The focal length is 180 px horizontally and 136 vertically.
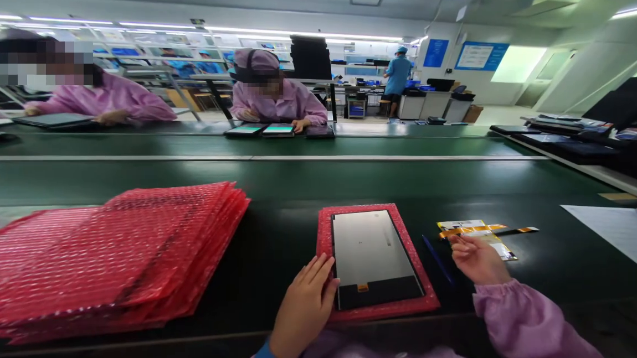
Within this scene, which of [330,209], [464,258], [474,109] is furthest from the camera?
[474,109]

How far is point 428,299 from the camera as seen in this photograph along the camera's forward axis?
24.7 cm

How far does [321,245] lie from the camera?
0.382m

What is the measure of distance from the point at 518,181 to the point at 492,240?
2.699 feet

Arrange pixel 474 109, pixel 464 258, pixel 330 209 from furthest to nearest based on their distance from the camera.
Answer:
pixel 474 109
pixel 330 209
pixel 464 258

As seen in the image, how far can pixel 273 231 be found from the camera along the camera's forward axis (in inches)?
53.55

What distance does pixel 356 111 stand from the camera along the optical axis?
357.0 centimetres

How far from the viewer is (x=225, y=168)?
1.312 meters

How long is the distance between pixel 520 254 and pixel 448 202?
0.726 meters

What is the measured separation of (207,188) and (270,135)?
0.678 m

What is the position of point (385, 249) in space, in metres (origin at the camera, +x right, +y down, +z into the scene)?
(0.139, 0.194, 0.340)

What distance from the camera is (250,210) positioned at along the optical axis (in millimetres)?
1378

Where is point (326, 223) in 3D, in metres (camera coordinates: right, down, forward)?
(0.021, 0.144, 0.430)

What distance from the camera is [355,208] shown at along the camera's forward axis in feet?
1.508

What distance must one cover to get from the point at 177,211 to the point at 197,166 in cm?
104.4

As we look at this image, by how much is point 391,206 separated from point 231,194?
388 mm

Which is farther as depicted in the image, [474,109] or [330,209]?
[474,109]

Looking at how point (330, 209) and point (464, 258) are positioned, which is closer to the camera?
point (464, 258)

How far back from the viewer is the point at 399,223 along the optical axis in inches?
15.39

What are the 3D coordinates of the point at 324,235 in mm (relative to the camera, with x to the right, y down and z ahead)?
(15, 169, 400)

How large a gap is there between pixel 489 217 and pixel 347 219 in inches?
44.68

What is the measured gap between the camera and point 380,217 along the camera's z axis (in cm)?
41.8
